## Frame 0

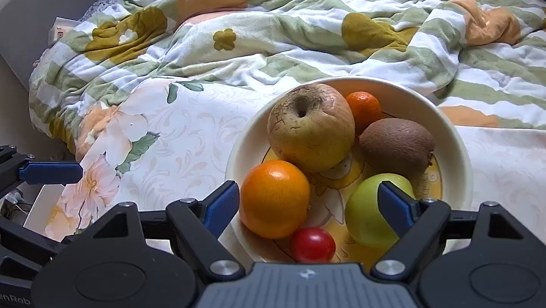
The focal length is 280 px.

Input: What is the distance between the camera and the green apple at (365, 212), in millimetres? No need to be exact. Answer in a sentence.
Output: The green apple at (365, 212) lies at roughly 173mm from the camera.
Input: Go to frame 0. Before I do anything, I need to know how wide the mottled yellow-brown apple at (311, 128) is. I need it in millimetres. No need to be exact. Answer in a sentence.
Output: A gripper closing on the mottled yellow-brown apple at (311, 128) needs an opening of about 67mm.
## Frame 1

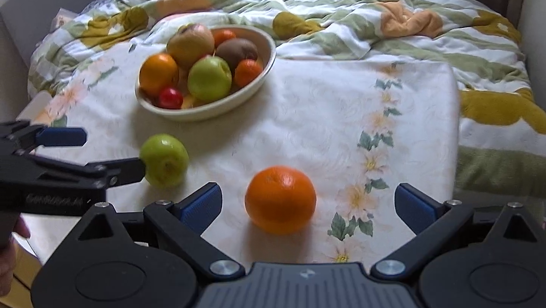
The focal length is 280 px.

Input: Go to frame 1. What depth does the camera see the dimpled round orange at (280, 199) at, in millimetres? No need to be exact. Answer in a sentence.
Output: The estimated depth of the dimpled round orange at (280, 199) from the camera is 199mm.
